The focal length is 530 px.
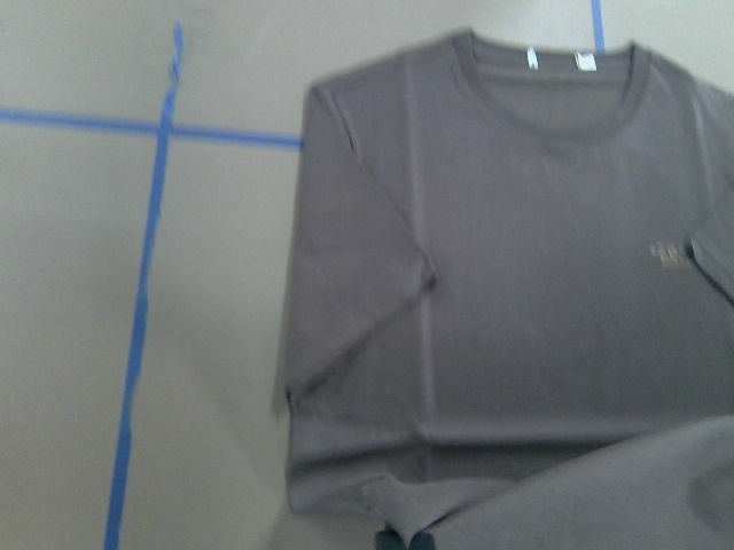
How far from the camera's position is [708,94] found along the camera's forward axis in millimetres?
531

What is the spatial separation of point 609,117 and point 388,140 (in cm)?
21.7

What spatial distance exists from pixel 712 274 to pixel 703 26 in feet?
0.880

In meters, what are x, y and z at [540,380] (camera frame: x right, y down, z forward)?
(0.143, 0.085, 0.441)

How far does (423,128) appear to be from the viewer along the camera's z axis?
0.479 m

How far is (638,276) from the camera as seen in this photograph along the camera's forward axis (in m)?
0.474

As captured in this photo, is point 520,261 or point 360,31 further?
point 360,31

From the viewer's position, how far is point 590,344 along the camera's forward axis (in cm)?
45.4

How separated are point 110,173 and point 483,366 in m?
0.342

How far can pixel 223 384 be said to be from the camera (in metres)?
0.408

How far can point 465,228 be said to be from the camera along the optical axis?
46.2 centimetres

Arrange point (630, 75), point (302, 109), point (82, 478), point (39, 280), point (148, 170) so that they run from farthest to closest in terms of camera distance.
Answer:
point (630, 75)
point (302, 109)
point (148, 170)
point (39, 280)
point (82, 478)

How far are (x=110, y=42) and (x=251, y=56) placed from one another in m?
0.120

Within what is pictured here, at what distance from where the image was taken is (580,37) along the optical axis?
20.67 inches

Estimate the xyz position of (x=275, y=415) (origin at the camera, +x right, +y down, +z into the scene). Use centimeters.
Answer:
(-7.0, 10.5, 40.8)

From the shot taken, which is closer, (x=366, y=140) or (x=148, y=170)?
(x=148, y=170)

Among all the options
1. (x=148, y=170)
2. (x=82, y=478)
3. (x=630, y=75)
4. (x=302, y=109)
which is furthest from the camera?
(x=630, y=75)

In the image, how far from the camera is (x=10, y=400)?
38.7 cm

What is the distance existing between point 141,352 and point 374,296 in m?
0.185

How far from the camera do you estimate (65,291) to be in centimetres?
40.9

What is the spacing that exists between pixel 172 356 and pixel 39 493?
0.128 meters

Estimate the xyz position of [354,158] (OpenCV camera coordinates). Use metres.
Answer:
(-0.011, -0.104, 0.464)

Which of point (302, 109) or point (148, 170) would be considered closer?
point (148, 170)
